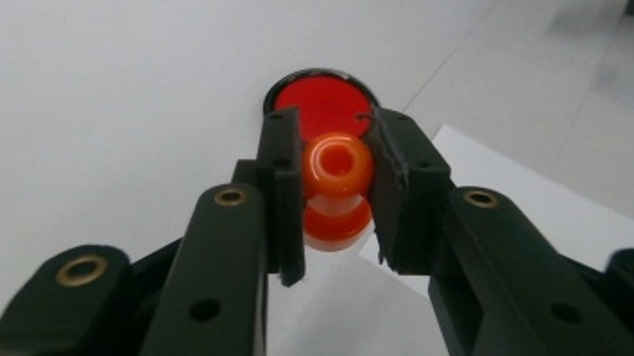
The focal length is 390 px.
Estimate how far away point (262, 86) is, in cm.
24.6
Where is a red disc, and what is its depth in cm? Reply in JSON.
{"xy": [332, 102], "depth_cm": 22.6}
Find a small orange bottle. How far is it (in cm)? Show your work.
Pixel: (337, 165)
Edges: (337, 133), (337, 249)
Apparent size = 249 - 133 = 116 px
Physical size ~ 3.4 cm
Depth = focal length * physical size / apparent size = 390 * 3.4 / 116 = 11.4 cm
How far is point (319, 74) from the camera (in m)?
0.238
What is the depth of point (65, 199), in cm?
19.0
